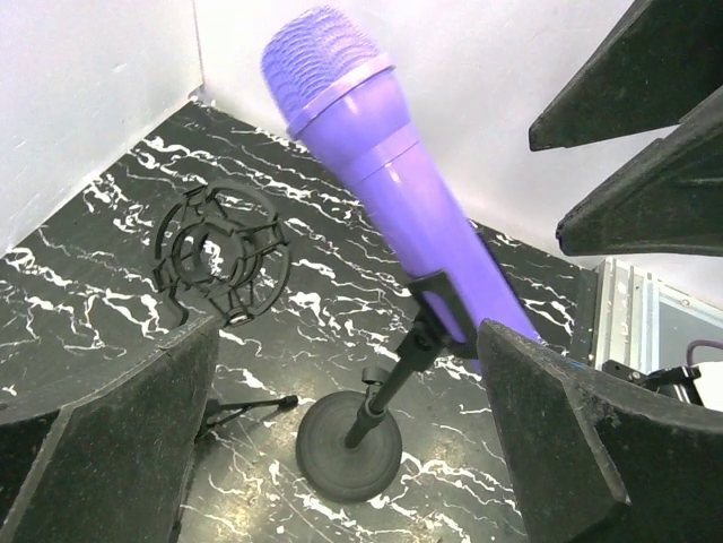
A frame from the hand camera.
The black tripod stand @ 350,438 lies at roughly 0.442 m from the camera.
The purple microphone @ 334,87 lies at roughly 0.157 m from the camera.
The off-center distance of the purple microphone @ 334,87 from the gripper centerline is 0.005 m left.
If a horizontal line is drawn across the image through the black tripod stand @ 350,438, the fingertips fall above it.
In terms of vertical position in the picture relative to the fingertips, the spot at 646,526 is further down.
